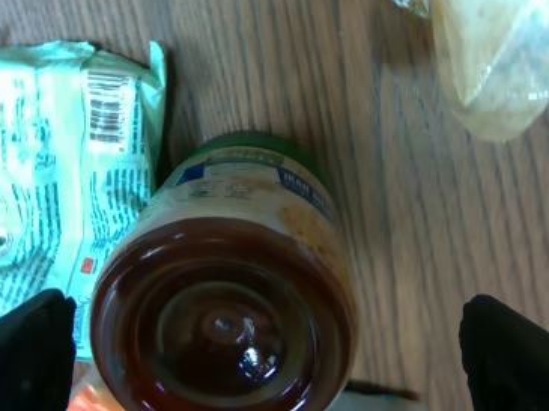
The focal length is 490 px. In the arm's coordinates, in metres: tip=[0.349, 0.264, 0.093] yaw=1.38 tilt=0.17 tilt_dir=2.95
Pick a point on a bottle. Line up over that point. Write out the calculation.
Bottle: at (226, 313)
Where the gripper would land: (279, 274)
Gap right in the image ≈ -0.013 m
Gap up in the image ≈ -0.012 m
Image right, in the arm's axes = (cos(yaw), sin(yaw)) = (cos(1.38), sin(1.38)) = (0.190, 0.982)
Image up, in the arm's axes = (-sin(yaw), cos(yaw)) = (-0.982, 0.190)
Move = gap right × image right + gap up × image up = -0.013 × (0.190, 0.982) + (-0.012) × (-0.982, 0.190) = (0.009, -0.015) m
Goal = tip + move = (0.349, 0.264) + (0.009, -0.015) = (0.358, 0.249) m
Length of the move = √(0.009² + (-0.015)²) = 0.017 m
Already lined up (within 0.02 m)? 0.017 < 0.02, so yes
